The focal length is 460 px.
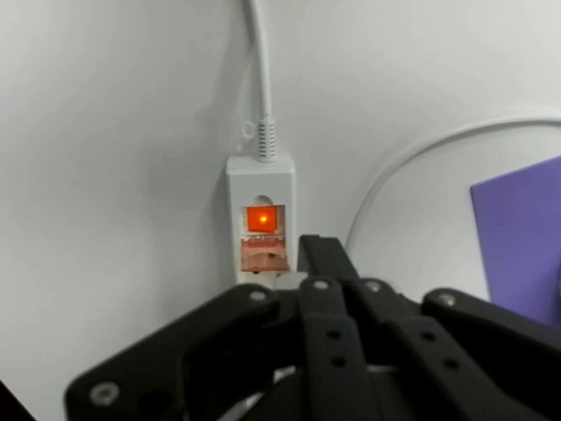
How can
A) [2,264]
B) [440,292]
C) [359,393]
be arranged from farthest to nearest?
[2,264] > [440,292] > [359,393]

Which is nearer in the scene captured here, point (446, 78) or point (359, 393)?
point (359, 393)

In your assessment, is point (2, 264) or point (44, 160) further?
point (2, 264)

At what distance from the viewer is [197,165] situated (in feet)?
1.150

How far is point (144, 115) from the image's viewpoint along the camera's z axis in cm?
33.3

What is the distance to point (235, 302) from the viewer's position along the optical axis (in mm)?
116

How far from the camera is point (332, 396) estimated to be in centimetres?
7.8

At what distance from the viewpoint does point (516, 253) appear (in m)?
0.397

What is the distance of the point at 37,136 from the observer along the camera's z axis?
13.07 inches

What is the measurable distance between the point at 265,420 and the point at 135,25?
29.7 centimetres

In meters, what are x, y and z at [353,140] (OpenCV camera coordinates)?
(0.054, -0.053, 0.351)

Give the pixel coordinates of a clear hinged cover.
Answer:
[264,256]

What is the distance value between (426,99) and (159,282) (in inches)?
10.16

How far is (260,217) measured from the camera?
342 mm

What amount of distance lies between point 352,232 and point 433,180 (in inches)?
2.92

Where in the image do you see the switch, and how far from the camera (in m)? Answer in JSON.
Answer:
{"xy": [262, 220], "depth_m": 0.343}

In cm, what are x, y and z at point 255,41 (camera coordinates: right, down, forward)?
(-1.8, -11.7, 31.5)

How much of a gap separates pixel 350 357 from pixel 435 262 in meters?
0.328

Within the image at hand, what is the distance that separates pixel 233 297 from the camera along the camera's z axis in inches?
4.67
